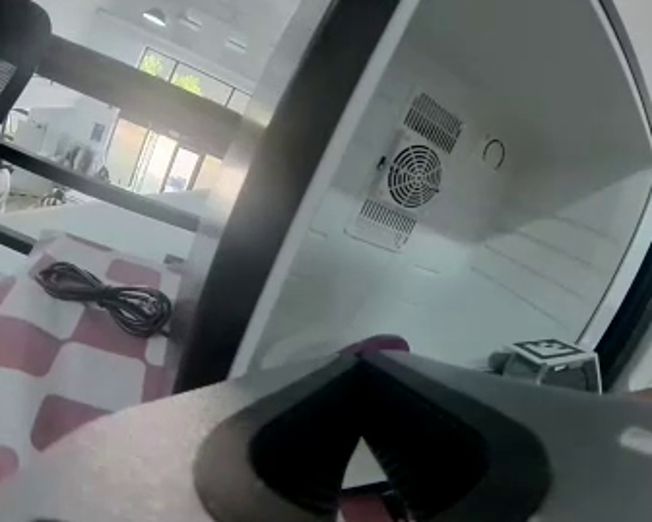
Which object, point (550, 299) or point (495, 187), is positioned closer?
point (550, 299)

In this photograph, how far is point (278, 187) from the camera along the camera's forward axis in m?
0.102

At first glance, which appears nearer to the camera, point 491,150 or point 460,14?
point 460,14

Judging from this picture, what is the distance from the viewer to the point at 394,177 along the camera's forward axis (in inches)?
13.65

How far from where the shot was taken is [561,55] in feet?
0.540

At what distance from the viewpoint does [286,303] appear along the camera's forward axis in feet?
1.235

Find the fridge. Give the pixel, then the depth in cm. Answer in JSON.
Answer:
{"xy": [497, 169], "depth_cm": 39.4}

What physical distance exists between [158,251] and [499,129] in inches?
24.39

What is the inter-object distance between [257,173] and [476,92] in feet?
1.102

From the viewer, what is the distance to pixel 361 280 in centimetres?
40.1

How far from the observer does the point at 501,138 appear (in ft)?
1.214

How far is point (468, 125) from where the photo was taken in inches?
13.59

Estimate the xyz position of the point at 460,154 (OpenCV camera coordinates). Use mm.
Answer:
(188, -145, 363)

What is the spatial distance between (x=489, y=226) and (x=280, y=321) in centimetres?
35.3

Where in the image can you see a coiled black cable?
(99, 297)

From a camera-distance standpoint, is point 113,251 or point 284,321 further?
point 113,251

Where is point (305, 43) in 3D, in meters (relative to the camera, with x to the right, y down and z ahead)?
(-0.008, -0.076, 0.086)

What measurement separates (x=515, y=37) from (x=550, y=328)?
34.5 cm

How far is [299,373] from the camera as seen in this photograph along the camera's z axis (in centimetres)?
9.6
